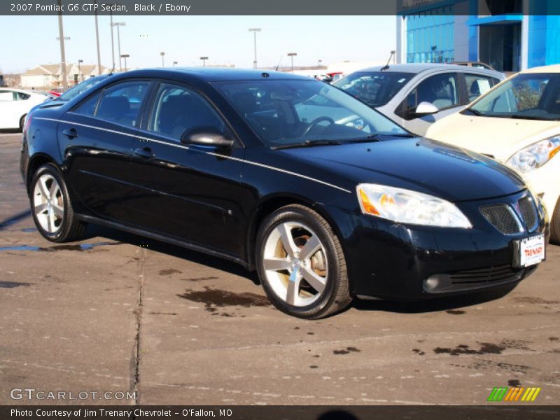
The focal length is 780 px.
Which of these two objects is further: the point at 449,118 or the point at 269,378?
the point at 449,118

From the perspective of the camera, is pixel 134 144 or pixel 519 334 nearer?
pixel 519 334

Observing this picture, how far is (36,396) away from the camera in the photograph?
3.84 metres

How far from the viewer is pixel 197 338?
472cm

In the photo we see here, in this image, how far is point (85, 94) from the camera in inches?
273

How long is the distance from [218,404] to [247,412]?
0.17 m

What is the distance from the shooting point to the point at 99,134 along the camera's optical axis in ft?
21.2

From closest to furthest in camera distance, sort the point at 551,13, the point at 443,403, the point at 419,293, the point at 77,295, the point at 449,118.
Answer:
1. the point at 443,403
2. the point at 419,293
3. the point at 77,295
4. the point at 449,118
5. the point at 551,13

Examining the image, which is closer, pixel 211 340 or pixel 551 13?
pixel 211 340

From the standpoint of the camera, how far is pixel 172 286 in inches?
230

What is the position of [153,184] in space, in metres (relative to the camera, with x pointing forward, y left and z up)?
(5.91, 0.95, 0.19)

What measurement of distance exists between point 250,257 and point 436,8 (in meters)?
53.9

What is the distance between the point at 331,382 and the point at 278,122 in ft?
7.35

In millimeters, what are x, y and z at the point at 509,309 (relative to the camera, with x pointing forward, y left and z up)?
(5293, -1551, -670)

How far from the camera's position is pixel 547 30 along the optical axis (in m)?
43.8

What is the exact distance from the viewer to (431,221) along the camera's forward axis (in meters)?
4.66

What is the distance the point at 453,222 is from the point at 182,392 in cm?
191

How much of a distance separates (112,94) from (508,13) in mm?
45838

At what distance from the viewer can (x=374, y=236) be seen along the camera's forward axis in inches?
182

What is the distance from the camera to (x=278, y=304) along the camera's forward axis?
5.17m

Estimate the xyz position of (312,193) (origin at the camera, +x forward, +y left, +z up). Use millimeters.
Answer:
(4879, -203, 103)

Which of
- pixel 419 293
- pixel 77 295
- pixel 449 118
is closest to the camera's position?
pixel 419 293

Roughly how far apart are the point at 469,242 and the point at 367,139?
1402 millimetres
